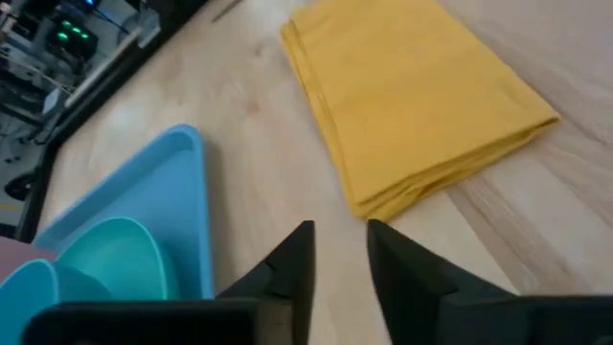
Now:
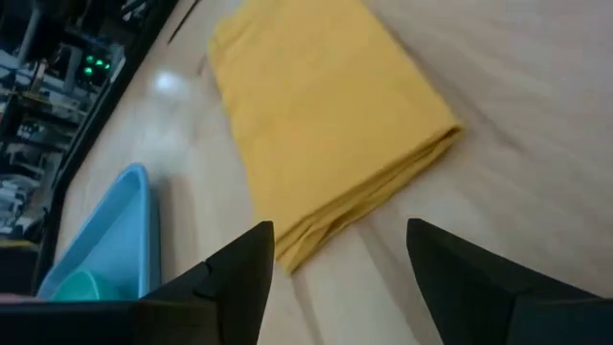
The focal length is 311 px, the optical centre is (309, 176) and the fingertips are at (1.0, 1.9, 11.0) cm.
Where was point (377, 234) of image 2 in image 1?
[468, 198]
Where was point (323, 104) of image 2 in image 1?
[417, 92]
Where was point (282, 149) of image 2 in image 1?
[372, 124]
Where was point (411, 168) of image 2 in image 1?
[505, 148]
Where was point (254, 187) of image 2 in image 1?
[340, 152]
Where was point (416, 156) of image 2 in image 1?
[513, 138]
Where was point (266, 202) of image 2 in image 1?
[353, 167]
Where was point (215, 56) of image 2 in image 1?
[290, 39]
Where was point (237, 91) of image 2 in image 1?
[316, 70]
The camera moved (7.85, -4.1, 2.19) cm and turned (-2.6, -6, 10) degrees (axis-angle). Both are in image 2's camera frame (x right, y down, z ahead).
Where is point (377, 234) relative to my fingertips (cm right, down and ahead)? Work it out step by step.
In image 1: (468, 198)
Lens distortion: small
Without the rotation = (468, 198) rotated by (2.6, 6, -10) degrees = (512, 152)
Shift in x = 512 - 377 = 135 px
Pixels from centre = 512 - 309 = 203 px
Depth = (focal length × move right - pixels from centre × move ahead) / shift = (311 × 7.85 - 203 × 2.19) / 135 = (2441.35 - 444.57) / 135 = 1996.78 / 135 = 14.8 cm
Right of the camera = (x - centre x) × depth / focal length = (377 - 309) × 14.8 / 311 = 3.2 cm
Down from the camera = (y - centre y) × depth / focal length = (234 - 176) × 14.8 / 311 = 2.8 cm
From the fingertips = (right, down, depth) - fingertips = (3.2, 2.8, 14.8) - (1.0, 1.9, 11.0) = (2.2, 0.9, 3.8) cm
Would the fingertips close on that exact spot? no
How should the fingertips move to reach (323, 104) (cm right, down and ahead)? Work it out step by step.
In image 1: (417, 92)
Lens distortion: small
Without the rotation = (417, 92) rotated by (2.6, 6, -10) degrees = (438, 51)
Shift in x = 438 - 323 = 115 px
Pixels from centre = 438 - 309 = 129 px
Depth = (focal length × move right - pixels from centre × move ahead) / shift = (311 × 7.85 - 129 × 2.19) / 115 = (2441.35 - 282.51) / 115 = 2158.84 / 115 = 18.8 cm
Right of the camera = (x - centre x) × depth / focal length = (323 - 309) × 18.8 / 311 = 0.8 cm
Down from the camera = (y - centre y) × depth / focal length = (104 - 176) × 18.8 / 311 = -4.4 cm
From the fingertips = (right, down, depth) - fingertips = (0.8, -4.4, 18.8) - (1.0, 1.9, 11.0) = (-0.2, -6.3, 7.8) cm
Would the fingertips close on that exact spot? no
